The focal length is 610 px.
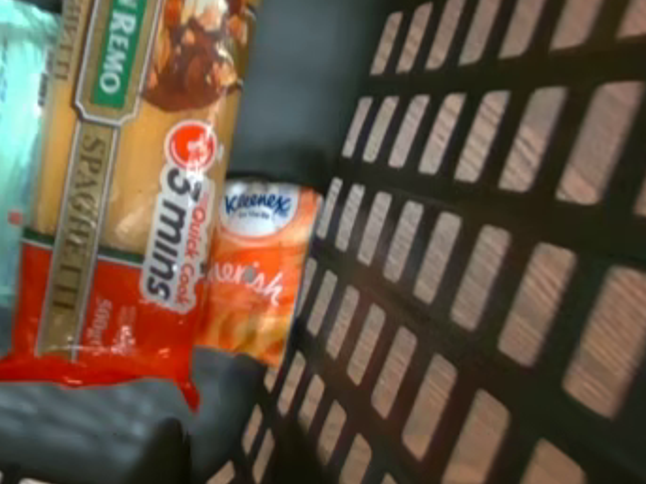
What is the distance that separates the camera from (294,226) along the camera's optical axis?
25.0cm

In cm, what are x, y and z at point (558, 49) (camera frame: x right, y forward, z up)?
(5.6, 15.8, 4.7)

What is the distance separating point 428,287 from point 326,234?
8.6 cm

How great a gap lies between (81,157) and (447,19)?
142 millimetres

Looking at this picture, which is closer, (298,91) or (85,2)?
(85,2)

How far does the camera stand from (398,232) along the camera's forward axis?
0.682 feet

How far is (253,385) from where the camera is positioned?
0.289 metres

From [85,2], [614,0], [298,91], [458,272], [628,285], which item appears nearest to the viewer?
[628,285]

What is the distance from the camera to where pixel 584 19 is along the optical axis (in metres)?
0.152

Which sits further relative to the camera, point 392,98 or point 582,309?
point 392,98

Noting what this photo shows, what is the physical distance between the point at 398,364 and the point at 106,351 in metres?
0.119

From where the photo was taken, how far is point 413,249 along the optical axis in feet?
0.643

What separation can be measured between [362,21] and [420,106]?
0.262 ft

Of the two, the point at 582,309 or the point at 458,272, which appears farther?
the point at 458,272

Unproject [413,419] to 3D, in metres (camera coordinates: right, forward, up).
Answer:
(0.023, 0.171, -0.047)

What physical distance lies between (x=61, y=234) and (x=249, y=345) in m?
0.088

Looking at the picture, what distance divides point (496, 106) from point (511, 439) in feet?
0.291

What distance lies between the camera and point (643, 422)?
4.31 inches

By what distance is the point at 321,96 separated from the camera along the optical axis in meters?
0.281

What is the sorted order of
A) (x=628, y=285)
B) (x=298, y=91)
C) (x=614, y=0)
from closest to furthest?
(x=628, y=285), (x=614, y=0), (x=298, y=91)

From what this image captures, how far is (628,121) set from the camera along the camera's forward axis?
131mm

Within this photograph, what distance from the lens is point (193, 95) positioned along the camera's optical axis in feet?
0.747

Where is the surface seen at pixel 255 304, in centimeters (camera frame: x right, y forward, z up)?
(-2.8, 24.8, -2.5)
